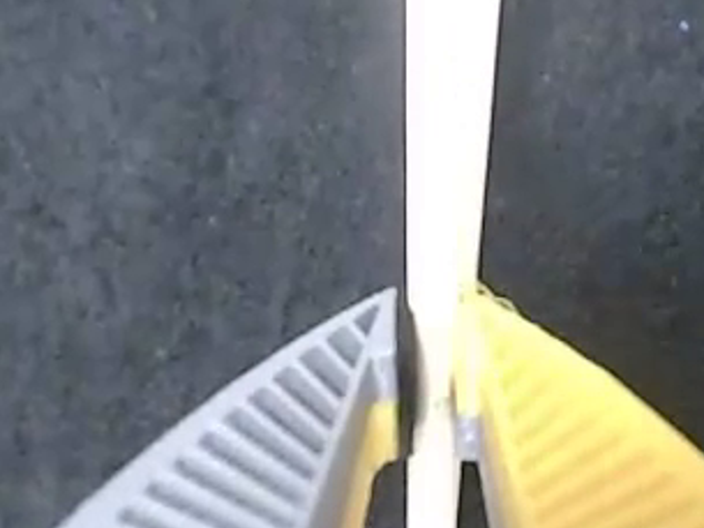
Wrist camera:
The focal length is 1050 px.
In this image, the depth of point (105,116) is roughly 12.5 centimetres.
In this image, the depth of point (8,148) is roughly 12.8 centimetres.
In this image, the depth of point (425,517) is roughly 13.2 centimetres.
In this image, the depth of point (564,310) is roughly 12.4 centimetres.
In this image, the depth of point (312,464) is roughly 10.3 centimetres.
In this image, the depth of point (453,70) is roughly 11.9 centimetres.
